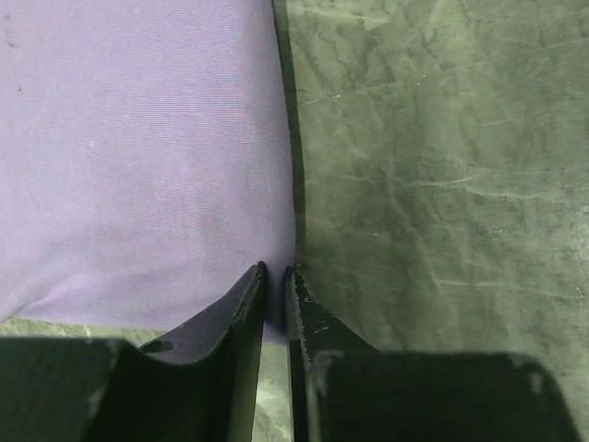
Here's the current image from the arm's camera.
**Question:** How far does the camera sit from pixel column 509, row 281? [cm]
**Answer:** 12.3 centimetres

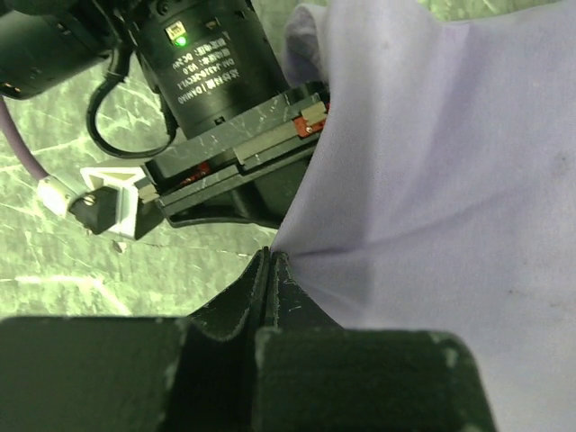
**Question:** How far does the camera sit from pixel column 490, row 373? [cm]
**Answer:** 19.0 centimetres

